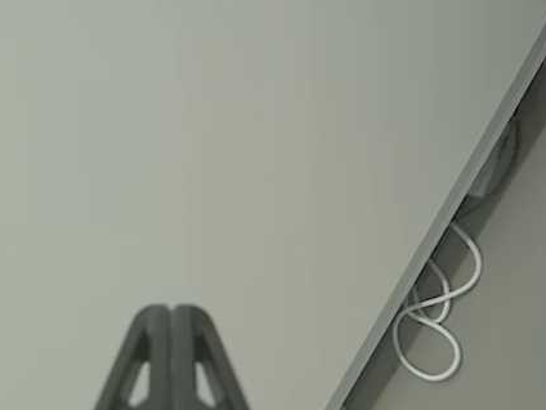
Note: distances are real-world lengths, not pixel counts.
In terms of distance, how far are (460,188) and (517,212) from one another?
0.075 meters

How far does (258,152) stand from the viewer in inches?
29.57

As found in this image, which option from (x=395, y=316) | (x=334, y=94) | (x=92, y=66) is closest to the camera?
(x=92, y=66)

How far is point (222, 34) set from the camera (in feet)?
2.270

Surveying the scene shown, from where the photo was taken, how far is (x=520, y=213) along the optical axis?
821mm

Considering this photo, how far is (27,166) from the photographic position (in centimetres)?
69.9

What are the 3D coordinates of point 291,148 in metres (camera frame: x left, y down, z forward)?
(-0.019, -0.063, 0.757)

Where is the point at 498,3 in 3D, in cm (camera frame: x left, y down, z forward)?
(-23.7, -21.2, 74.4)

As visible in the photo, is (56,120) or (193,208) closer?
(56,120)

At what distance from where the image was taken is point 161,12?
0.671 meters

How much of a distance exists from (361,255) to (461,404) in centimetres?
22.1

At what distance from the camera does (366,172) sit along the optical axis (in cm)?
78.9

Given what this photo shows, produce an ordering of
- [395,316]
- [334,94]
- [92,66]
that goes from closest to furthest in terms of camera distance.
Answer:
1. [92,66]
2. [334,94]
3. [395,316]

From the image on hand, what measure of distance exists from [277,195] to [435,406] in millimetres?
349

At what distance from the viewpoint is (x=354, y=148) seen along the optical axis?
77.3 cm

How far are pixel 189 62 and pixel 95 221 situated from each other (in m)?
0.213

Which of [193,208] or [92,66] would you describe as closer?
[92,66]

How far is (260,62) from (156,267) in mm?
272

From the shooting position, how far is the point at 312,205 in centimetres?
79.0

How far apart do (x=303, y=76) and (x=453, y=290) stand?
367 millimetres

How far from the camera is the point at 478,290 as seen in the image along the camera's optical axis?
2.756ft

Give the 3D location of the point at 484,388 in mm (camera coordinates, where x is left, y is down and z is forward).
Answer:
(-251, 220, 771)

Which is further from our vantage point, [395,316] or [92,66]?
[395,316]
